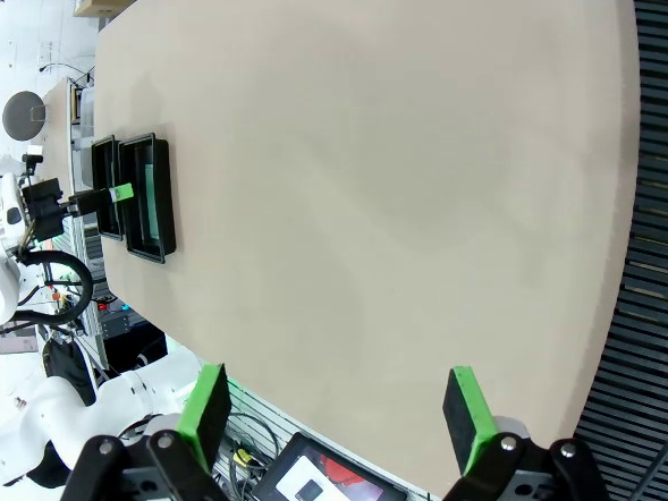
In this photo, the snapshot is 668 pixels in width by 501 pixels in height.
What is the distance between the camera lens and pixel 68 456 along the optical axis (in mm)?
587

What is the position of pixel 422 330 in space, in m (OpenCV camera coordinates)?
(0.074, 0.066, 0.329)

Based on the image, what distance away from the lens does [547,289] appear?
0.833 feet

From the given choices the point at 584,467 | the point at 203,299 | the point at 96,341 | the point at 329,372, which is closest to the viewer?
the point at 584,467

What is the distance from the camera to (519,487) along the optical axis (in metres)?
0.087

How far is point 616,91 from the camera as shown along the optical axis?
197 millimetres

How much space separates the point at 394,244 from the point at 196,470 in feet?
0.887

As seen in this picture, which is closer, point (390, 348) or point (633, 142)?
point (633, 142)

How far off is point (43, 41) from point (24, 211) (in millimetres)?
3113

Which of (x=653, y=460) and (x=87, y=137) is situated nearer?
(x=653, y=460)

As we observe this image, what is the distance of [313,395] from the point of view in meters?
0.435

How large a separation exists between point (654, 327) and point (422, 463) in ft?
0.831

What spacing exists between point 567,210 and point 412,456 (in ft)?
0.885

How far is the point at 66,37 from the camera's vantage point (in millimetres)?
2491

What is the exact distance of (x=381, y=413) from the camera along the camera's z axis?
1.229 feet

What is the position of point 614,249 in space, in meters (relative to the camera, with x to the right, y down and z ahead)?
(0.180, -0.002, 0.218)

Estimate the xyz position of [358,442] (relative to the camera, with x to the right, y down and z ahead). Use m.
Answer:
(0.027, 0.206, 0.403)

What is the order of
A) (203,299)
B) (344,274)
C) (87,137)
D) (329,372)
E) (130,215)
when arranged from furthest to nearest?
1. (87,137)
2. (130,215)
3. (203,299)
4. (329,372)
5. (344,274)

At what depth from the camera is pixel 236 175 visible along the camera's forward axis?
44.8 centimetres

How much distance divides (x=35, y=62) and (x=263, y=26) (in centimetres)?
328.6

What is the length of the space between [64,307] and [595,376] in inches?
85.98

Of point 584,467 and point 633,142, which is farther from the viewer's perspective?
point 633,142

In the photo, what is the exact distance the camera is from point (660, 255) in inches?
7.21
